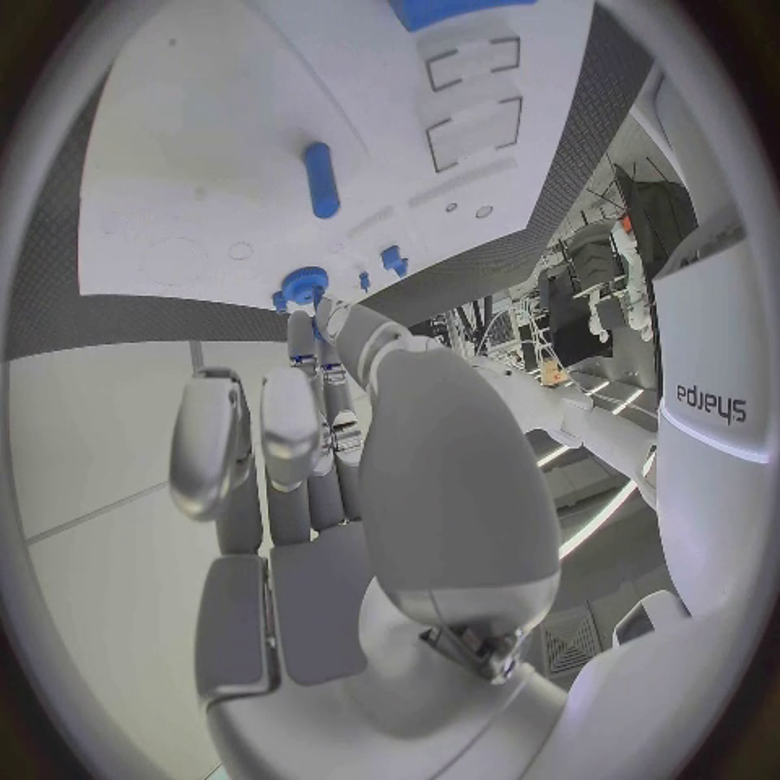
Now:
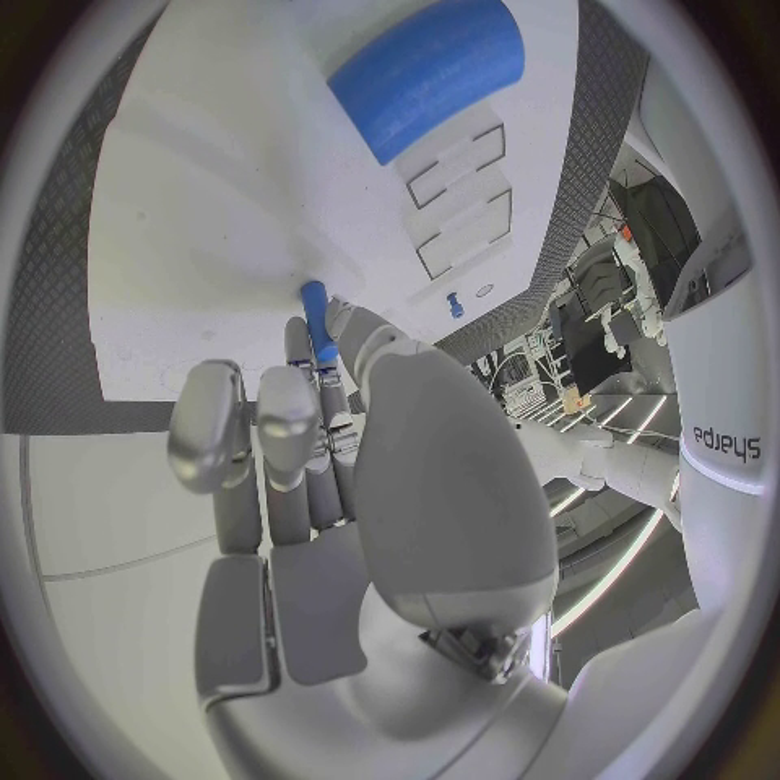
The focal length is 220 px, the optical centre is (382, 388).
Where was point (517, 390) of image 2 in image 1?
[499, 352]
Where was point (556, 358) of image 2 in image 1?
[540, 328]
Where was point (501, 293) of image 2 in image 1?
[498, 227]
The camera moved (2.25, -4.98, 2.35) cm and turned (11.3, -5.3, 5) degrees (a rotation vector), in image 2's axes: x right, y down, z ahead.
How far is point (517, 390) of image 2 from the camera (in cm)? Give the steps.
Match in image 1: (499, 352)
Lens distortion: too large to triangulate
Depth by eye ≈ 228.0 cm
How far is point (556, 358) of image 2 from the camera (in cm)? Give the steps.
Match in image 1: (540, 328)
Lens distortion: too large to triangulate
Depth by eye ≈ 235.1 cm
